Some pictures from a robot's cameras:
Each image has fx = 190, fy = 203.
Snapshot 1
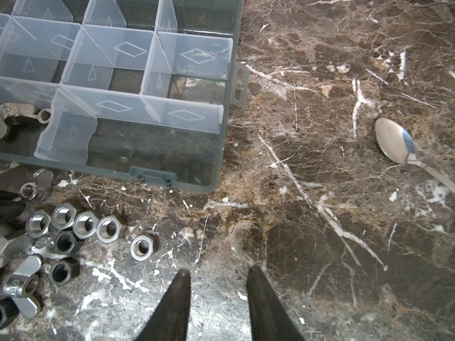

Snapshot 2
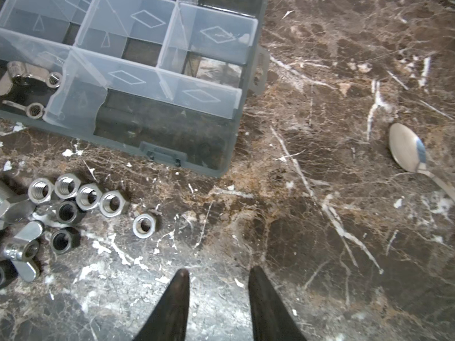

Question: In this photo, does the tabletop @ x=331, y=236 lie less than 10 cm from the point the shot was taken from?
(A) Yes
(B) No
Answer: B

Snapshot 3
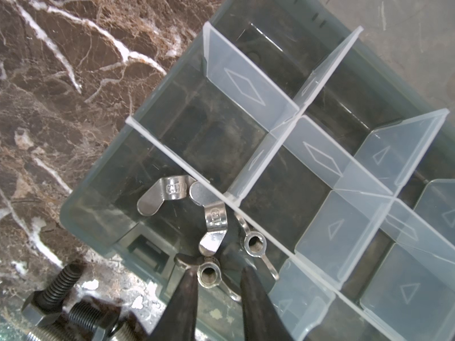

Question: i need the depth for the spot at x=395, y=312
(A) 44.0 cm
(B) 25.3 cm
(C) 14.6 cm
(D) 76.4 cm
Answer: C

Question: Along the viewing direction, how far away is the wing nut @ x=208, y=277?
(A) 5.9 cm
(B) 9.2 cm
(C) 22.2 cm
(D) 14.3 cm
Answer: D

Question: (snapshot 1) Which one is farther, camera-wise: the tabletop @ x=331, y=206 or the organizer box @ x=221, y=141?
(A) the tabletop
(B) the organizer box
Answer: A

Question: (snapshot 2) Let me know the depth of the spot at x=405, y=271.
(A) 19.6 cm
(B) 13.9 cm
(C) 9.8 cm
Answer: A

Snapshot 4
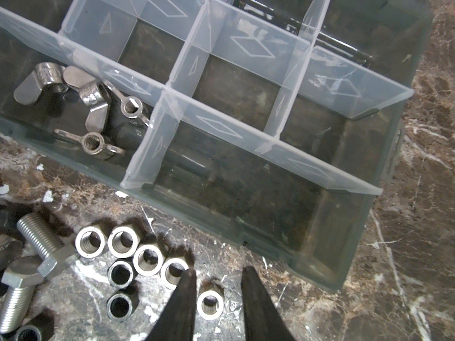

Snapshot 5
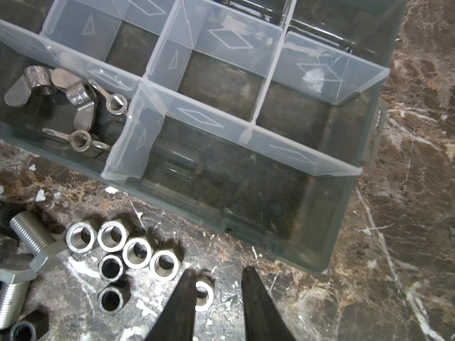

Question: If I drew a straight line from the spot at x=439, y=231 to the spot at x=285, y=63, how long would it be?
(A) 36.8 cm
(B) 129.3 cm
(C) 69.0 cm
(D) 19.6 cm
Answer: D

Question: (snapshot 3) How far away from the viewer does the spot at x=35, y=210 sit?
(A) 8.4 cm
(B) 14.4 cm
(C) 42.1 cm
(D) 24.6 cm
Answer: B

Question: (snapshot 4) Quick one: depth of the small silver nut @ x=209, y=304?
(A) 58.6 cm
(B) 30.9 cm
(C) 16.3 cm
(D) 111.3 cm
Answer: C

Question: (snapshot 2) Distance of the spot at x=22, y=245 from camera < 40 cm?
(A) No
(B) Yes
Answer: B

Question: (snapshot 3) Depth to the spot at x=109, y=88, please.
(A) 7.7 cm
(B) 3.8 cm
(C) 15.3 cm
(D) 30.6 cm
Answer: C

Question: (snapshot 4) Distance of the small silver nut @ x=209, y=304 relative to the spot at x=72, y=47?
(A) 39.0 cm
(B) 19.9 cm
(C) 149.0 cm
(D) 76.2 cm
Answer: B

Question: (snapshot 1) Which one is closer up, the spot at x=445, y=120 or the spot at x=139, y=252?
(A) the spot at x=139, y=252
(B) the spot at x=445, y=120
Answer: A

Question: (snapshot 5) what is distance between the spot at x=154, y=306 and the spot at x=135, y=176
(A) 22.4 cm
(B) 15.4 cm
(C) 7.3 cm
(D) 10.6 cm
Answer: D

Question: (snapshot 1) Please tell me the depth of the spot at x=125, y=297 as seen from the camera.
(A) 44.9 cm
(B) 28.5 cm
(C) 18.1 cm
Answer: C

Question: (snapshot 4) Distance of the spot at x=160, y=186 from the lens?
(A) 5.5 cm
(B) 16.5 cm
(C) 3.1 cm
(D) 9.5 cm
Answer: B

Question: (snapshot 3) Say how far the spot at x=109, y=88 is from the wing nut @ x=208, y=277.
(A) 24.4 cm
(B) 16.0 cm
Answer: B

